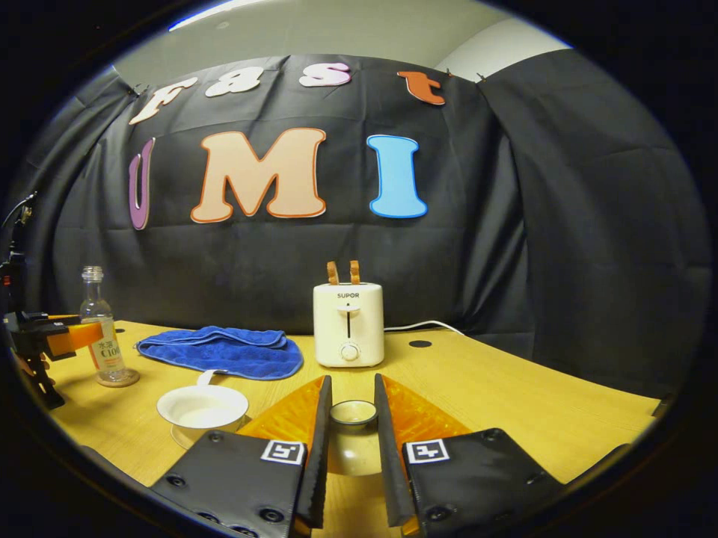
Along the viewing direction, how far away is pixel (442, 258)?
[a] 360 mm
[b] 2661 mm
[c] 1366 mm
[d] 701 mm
[d]
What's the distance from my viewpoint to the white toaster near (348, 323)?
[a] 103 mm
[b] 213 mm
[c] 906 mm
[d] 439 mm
[d]
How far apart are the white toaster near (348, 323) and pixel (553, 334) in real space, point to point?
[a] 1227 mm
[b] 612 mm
[b]
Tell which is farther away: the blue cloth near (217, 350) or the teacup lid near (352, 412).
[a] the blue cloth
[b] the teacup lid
[a]
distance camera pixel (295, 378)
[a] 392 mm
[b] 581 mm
[a]
